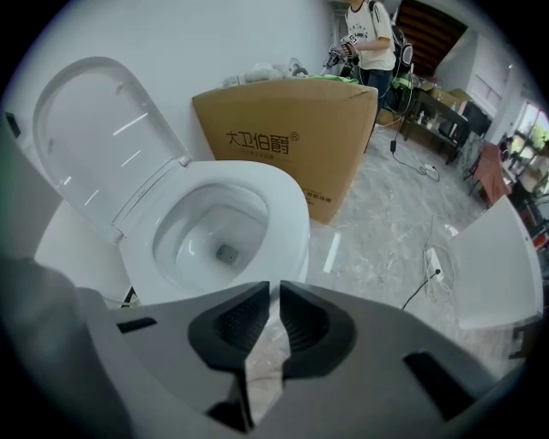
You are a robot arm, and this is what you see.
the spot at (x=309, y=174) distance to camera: 20 in
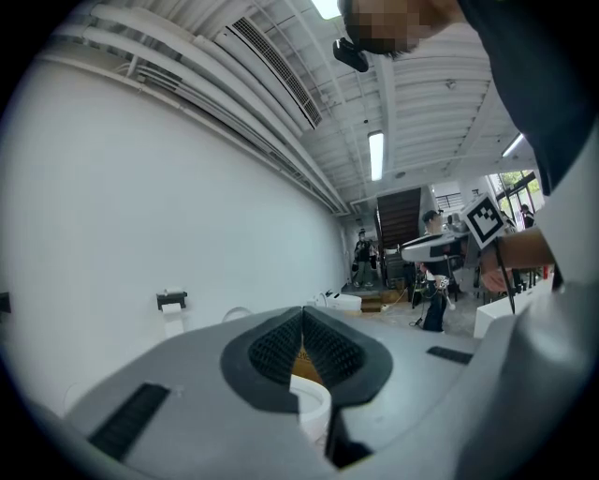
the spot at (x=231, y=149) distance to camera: 48 in
